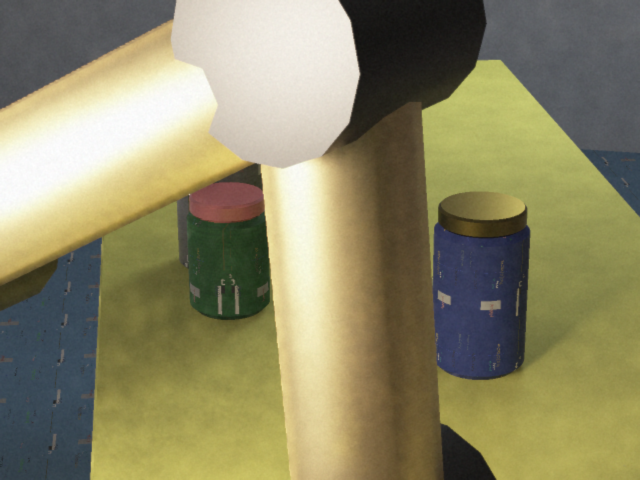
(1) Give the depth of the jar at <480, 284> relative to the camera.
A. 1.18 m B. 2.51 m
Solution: A
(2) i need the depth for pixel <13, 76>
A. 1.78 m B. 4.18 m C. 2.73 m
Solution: B
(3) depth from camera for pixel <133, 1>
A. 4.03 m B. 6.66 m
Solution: A
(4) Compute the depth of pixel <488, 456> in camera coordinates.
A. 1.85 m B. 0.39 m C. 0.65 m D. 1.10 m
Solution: D
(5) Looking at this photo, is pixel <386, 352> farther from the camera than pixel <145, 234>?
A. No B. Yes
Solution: A
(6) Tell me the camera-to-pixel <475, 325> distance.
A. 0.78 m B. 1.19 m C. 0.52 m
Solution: B
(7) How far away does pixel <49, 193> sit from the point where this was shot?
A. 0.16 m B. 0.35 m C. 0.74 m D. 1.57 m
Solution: C
